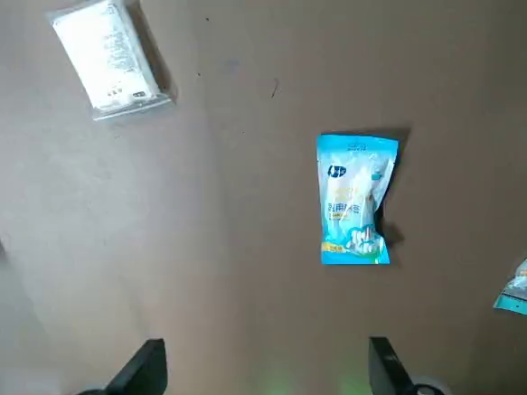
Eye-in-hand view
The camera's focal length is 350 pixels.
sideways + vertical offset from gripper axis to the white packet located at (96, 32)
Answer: Left by 189 mm, up by 220 mm.
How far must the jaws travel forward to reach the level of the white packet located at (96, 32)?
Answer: 223 mm.
